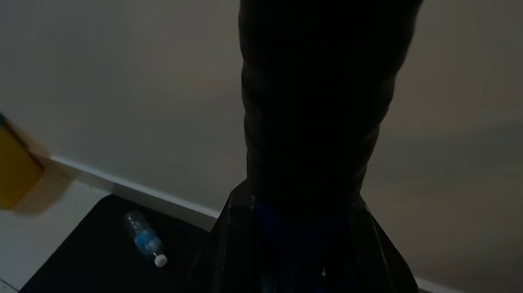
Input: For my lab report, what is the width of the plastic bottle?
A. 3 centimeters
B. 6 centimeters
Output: B
